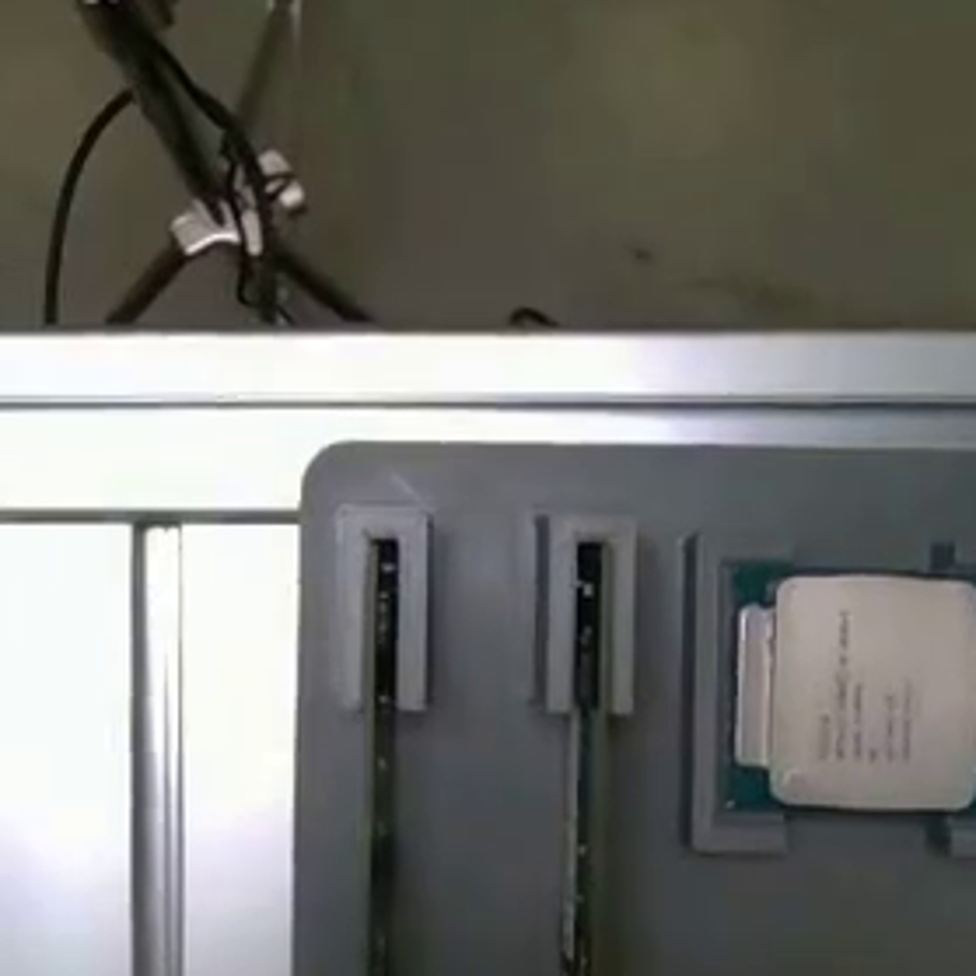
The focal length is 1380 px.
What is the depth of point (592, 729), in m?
0.24
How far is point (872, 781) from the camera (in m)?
0.25
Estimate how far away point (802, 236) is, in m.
1.11
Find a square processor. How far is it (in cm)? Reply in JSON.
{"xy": [869, 687], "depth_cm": 24.7}
